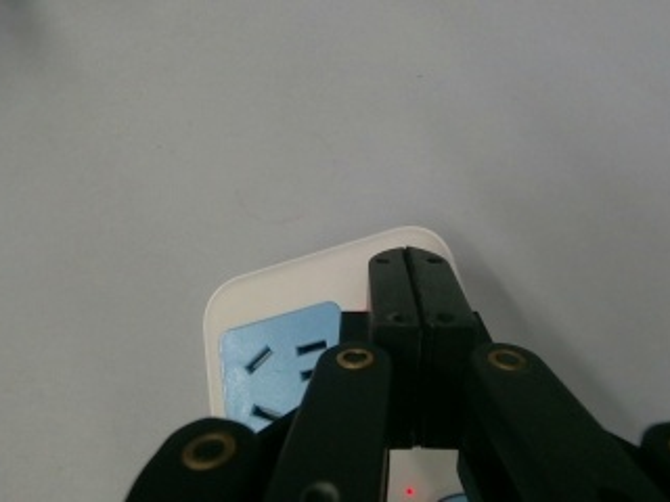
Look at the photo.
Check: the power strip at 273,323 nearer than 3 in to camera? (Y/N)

N

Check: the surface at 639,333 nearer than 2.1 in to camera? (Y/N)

N

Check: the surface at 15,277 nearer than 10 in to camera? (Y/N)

Y

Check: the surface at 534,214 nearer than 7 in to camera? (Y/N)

Y

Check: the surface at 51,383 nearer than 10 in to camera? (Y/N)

Y

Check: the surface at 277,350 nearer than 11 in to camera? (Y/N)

Y

